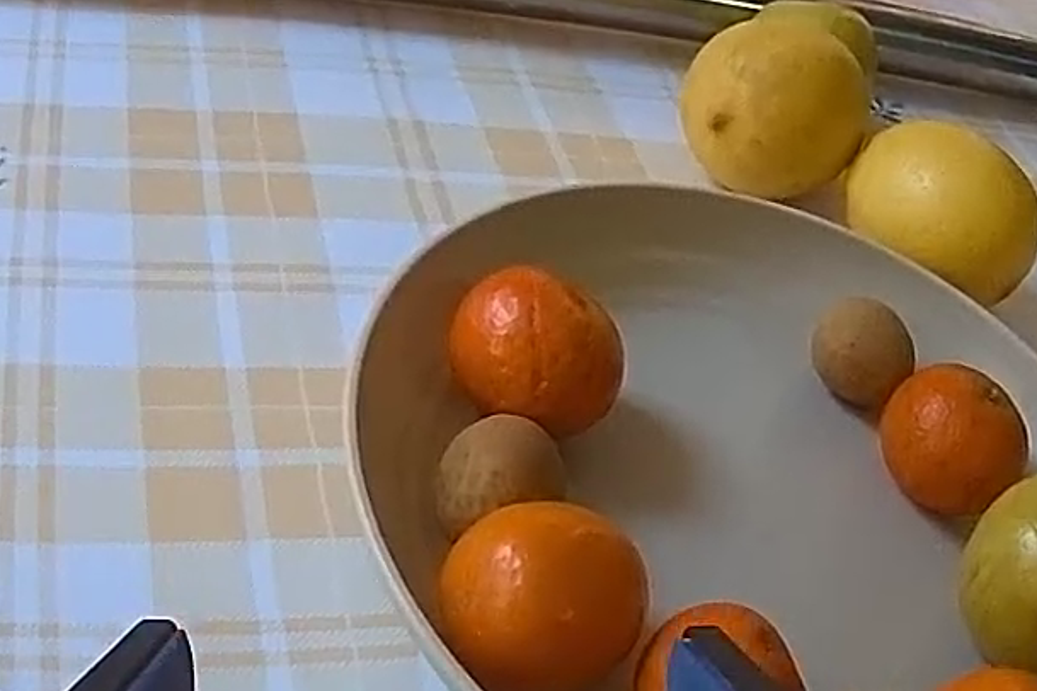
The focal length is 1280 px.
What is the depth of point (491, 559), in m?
0.214
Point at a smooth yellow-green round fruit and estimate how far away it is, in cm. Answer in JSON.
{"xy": [933, 191], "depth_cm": 33.3}
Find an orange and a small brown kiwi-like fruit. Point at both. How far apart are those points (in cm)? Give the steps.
Orange: pixel (535, 344), depth ~ 25.8 cm
Small brown kiwi-like fruit: pixel (498, 460), depth ~ 24.4 cm
Gap across the image ~ 2.4 cm
Depth gap = 25.8 - 24.4 = 1.4 cm
Total distance = sqrt(gap across the image**2 + depth gap**2) = sqrt(2.4**2 + 1.4**2) = 2.8 cm
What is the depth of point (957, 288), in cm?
33.5
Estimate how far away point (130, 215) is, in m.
0.317
